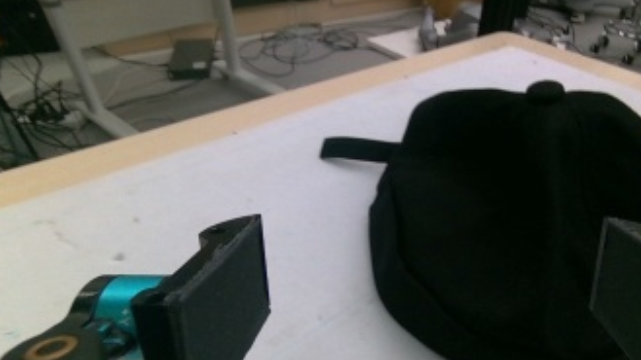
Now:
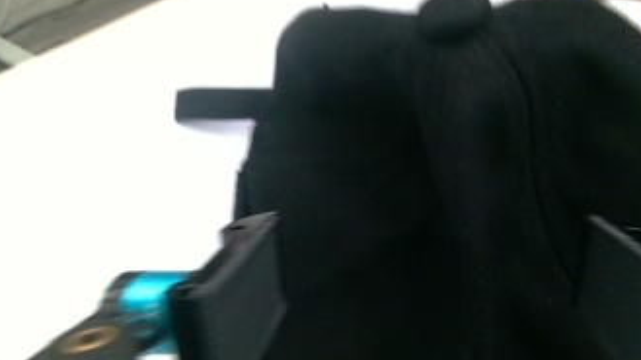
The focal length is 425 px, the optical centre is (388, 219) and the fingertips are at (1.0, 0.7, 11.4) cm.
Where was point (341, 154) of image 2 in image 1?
[457, 173]
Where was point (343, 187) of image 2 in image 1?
[457, 192]
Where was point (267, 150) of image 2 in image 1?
[405, 169]
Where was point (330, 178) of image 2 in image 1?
[449, 186]
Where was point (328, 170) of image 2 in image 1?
[447, 178]
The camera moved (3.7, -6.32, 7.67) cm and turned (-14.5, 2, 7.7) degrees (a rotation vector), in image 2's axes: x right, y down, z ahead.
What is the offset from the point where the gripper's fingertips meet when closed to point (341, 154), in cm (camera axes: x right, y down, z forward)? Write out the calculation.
Same point in image 1: (457, 173)
Lens distortion: small
With the camera's turn undone = (457, 173) rotated by (14.5, -2, -7.7) degrees = (431, 51)
Shift in y = 51 − 154 = -103 px
Pixels from centre = 51 − 219 = -168 px
Depth = (focal length × move down − pixels from centre × move ahead) ÷ shift = (425 × (-6.32) − (-168) × 7.67) ÷ (-103) = (-2686 − (-1288.56)) ÷ (-103) = -1397.44 ÷ (-103) = 13.6 cm
Right of the camera = (x − centre x) × depth ÷ focal length = (341 − 388) × 13.6 ÷ 425 = -1.5 cm
Down from the camera = (y − centre y) × depth ÷ focal length = (154 − 219) × 13.6 ÷ 425 = -2.1 cm
From the fingertips = (right, down, depth) − fingertips = (-1.5, -2.1, 13.6) − (1.0, 0.7, 11.4) = (-2.5, -2.8, 2.2) cm
Is that point where the fingertips would close? no
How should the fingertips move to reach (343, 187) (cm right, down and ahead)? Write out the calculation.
Same point in image 1: (457, 192)
Lens distortion: small
With the camera's turn undone = (457, 192) rotated by (14.5, -2, -7.7) degrees = (433, 72)
Shift in y = 72 − 187 = -115 px
Pixels from centre = 72 − 219 = -147 px
Depth = (focal length × move down − pixels from centre × move ahead) ÷ shift = (425 × (-6.32) − (-147) × 7.67) ÷ (-115) = (-2686 − (-1127.49)) ÷ (-115) = -1558.51 ÷ (-115) = 13.6 cm
Right of the camera = (x − centre x) × depth ÷ focal length = (343 − 388) × 13.6 ÷ 425 = -1.4 cm
Down from the camera = (y − centre y) × depth ÷ focal length = (187 − 219) × 13.6 ÷ 425 = -1.0 cm
From the fingertips = (right, down, depth) − fingertips = (-1.4, -1.0, 13.6) − (1.0, 0.7, 11.4) = (-2.4, -1.7, 2.2) cm
Is that point where the fingertips would close? no
